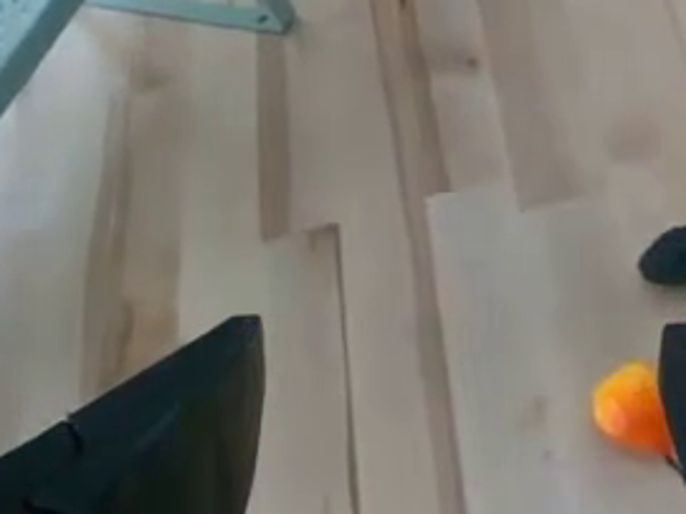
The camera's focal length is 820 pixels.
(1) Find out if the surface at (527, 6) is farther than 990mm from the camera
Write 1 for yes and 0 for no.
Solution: 0
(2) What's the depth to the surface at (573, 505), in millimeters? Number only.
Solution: 301
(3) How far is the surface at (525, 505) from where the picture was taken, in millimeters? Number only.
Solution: 308
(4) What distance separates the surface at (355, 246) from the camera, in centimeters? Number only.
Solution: 39.0
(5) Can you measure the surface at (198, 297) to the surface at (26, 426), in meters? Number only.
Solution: 0.106
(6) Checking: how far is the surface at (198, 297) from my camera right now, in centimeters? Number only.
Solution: 41.2
